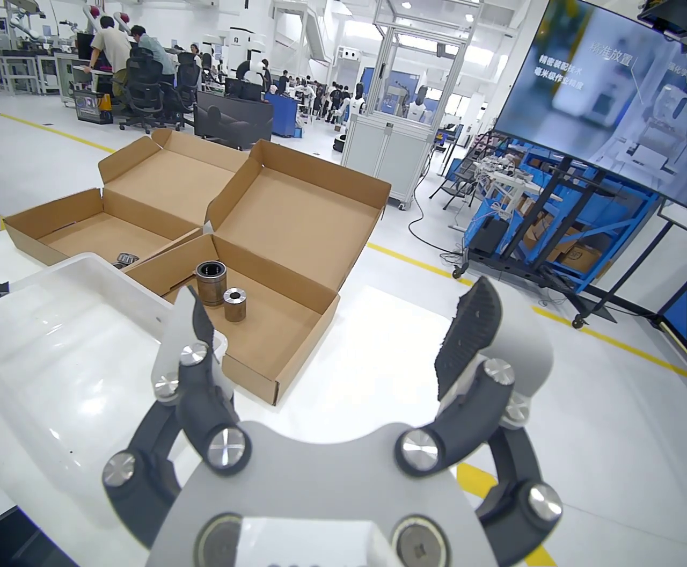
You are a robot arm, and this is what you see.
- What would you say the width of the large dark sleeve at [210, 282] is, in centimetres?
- 4.8 centimetres.
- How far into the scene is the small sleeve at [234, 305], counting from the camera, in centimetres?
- 43.8 centimetres.
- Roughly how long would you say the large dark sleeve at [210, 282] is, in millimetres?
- 84 millimetres.
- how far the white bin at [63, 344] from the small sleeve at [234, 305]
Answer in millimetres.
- 255 millimetres.
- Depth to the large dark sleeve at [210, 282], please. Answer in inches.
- 17.5 inches.
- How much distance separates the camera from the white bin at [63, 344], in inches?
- 14.2 inches.
